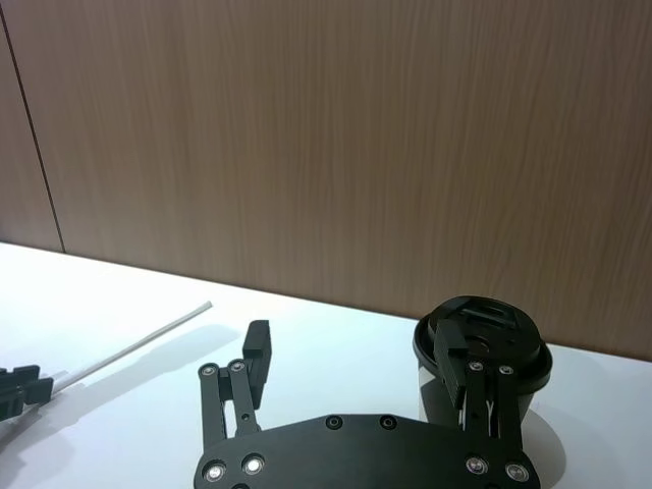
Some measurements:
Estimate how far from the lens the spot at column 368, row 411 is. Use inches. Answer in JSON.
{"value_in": 13.5}
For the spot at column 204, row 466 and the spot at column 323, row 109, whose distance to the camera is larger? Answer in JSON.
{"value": "spot at column 323, row 109"}
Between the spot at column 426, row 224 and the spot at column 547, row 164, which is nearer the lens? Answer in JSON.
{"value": "spot at column 547, row 164"}
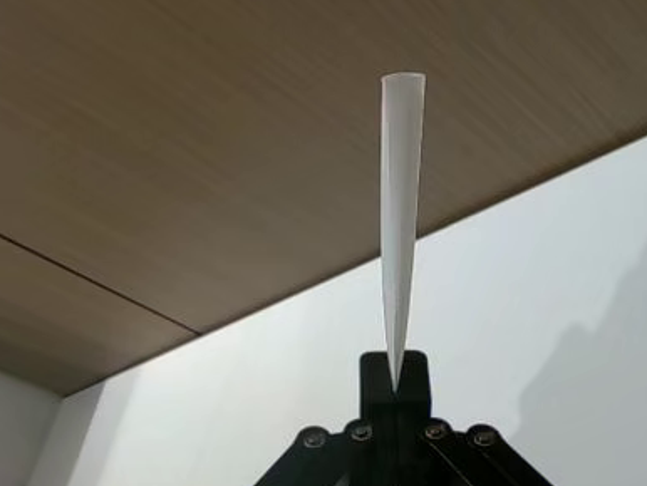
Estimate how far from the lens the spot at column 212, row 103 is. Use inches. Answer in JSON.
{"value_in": 15.1}
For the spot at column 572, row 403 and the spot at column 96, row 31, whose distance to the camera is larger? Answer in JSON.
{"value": "spot at column 96, row 31"}
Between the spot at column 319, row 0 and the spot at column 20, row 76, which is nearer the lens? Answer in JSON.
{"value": "spot at column 319, row 0"}
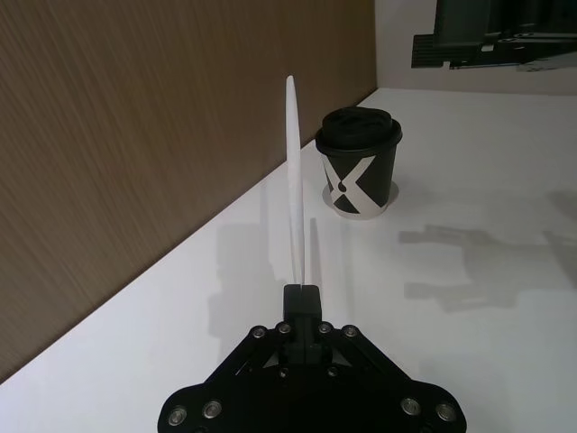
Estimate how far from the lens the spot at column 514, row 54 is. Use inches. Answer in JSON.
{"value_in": 7.5}
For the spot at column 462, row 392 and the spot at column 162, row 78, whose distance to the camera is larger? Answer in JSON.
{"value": "spot at column 162, row 78"}
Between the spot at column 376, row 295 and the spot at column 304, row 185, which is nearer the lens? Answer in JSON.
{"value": "spot at column 376, row 295"}
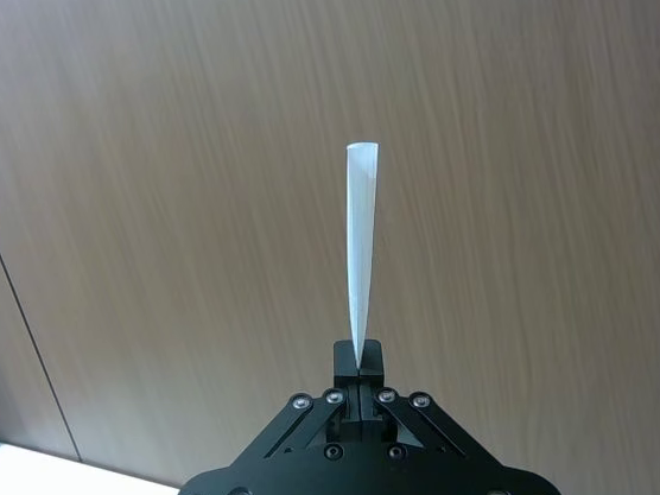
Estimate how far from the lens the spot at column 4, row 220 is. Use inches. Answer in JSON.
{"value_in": 22.6}
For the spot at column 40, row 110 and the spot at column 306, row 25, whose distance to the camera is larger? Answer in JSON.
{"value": "spot at column 40, row 110"}
